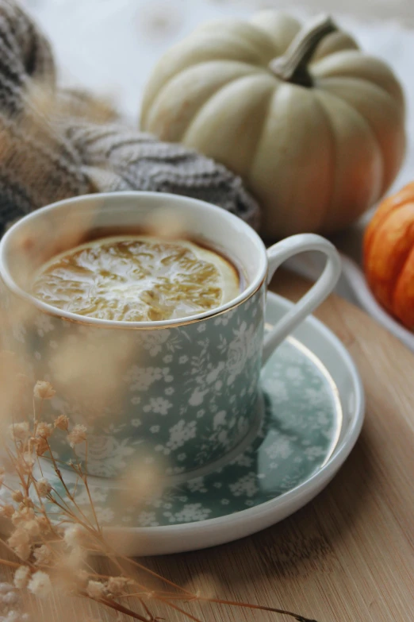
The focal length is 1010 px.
I need to know which is nearer the camera, the pumpkin stem @ <302, 52> or the teacup handle @ <312, 294>.
Answer:
The teacup handle
Out of the surface at <190, 243> and the white pumpkin @ <284, 116>, which one is the farther away?
Answer:
The white pumpkin @ <284, 116>
Give me the depth of the lemon slice @ <137, 279>. Give it in cm.
Answer:
31.7 centimetres
